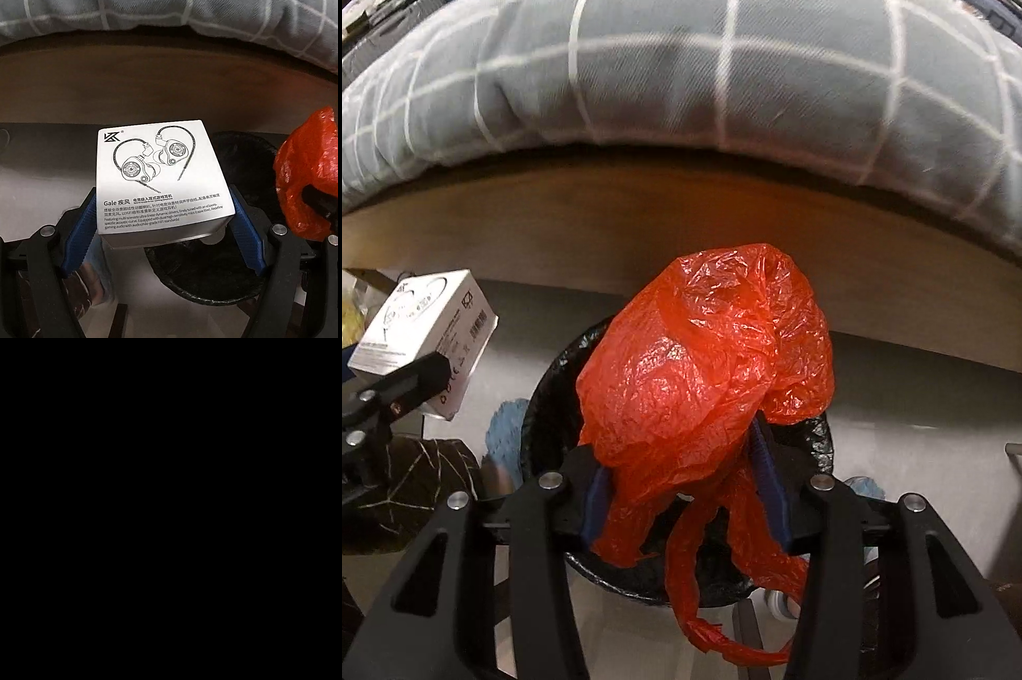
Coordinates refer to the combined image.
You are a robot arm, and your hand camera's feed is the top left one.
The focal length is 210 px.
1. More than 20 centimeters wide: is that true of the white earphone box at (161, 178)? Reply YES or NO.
NO
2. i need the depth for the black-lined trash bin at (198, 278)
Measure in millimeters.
Estimated at 285 millimeters.
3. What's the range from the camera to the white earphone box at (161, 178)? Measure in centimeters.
10.6 centimeters from the camera.
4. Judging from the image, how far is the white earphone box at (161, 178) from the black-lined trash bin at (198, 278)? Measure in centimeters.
Straight line: 28.4 centimeters.
